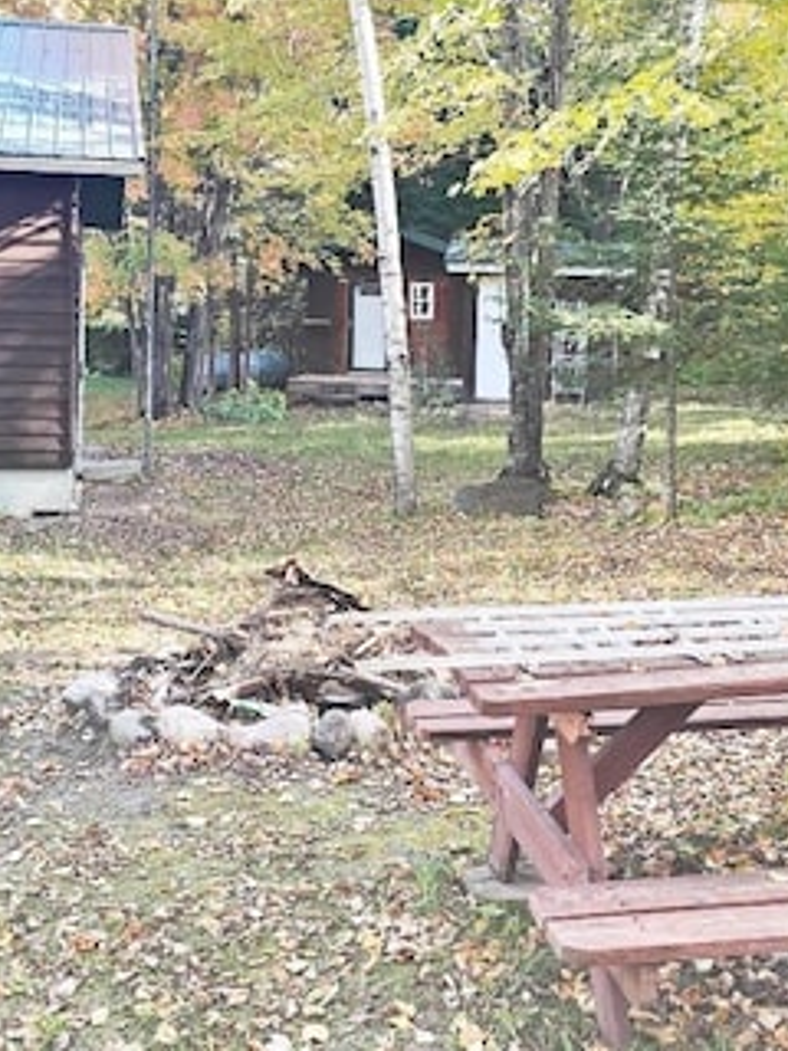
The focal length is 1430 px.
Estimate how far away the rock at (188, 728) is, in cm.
566.8
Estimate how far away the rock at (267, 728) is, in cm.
564.5
